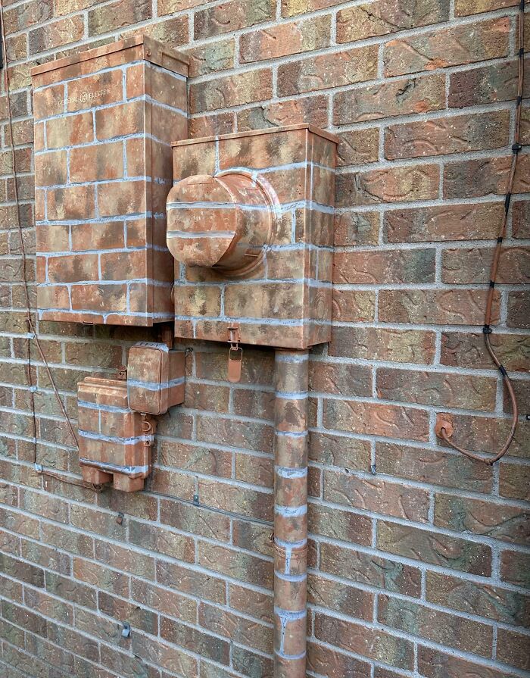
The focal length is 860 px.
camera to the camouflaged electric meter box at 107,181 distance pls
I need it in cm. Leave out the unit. 162.1
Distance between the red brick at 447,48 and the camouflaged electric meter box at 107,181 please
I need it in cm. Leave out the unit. 66.1
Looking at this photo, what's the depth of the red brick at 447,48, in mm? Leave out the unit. 1408
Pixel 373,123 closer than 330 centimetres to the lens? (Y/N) Y
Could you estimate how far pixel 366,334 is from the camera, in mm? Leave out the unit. 1514
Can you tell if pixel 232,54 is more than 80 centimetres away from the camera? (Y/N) Y
